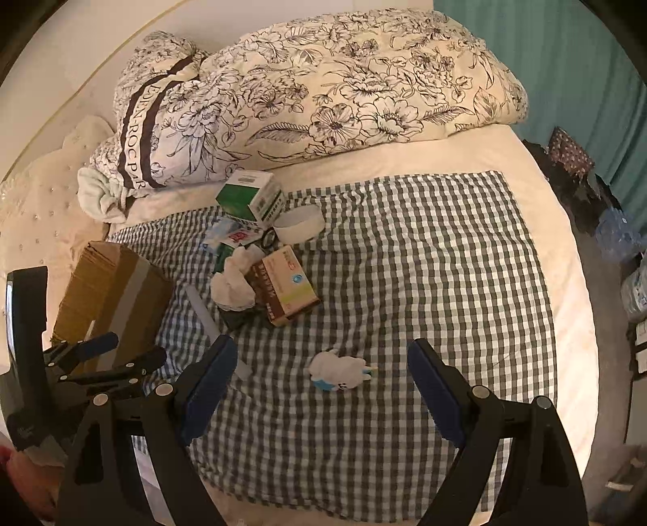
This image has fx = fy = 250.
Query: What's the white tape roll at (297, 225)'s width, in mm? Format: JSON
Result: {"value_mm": 82}
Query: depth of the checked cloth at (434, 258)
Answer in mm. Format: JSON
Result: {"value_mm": 347}
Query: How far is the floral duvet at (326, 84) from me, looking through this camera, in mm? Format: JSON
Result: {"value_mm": 392}
